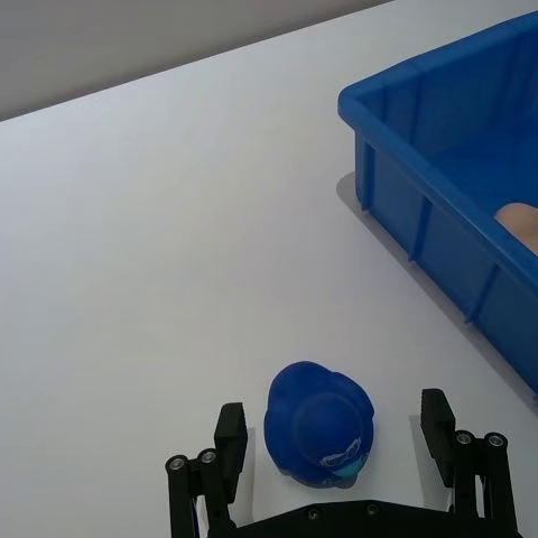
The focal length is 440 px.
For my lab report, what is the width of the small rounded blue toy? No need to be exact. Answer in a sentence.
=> I'd estimate 44mm.
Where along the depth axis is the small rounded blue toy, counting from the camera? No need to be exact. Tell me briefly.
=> 160mm.
